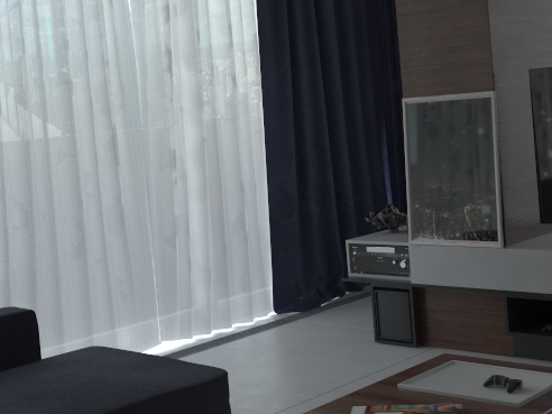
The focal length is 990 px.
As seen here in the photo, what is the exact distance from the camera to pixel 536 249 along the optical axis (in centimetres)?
435

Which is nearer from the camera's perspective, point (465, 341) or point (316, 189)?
point (465, 341)

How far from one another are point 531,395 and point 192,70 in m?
3.05

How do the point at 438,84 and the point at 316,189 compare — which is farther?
the point at 316,189

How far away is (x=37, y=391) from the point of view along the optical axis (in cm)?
337

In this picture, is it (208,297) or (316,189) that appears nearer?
(208,297)

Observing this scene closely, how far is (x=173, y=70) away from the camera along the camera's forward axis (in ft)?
17.3

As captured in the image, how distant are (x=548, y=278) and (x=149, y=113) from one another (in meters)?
2.18

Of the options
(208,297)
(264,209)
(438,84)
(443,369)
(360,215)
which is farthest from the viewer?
(360,215)

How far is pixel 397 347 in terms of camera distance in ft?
16.1

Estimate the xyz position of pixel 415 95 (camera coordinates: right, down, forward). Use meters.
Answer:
(0.67, -0.53, 4.71)

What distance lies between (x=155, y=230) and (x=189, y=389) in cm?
187

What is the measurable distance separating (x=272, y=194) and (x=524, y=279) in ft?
6.06

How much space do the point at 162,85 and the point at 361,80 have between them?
1.73 metres

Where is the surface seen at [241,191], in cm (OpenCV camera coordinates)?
(-19, -9, 559)

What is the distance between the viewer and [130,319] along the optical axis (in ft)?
16.6

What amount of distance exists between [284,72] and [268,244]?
1.02 metres

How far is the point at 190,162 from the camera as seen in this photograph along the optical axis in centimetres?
539

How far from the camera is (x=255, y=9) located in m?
5.74

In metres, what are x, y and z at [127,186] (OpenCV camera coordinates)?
(-0.76, -0.10, 5.06)

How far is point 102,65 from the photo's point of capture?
4879 millimetres

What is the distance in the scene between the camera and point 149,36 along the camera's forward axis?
5.18m

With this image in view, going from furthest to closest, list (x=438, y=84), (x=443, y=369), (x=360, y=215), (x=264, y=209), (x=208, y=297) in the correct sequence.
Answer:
(x=360, y=215)
(x=264, y=209)
(x=208, y=297)
(x=438, y=84)
(x=443, y=369)
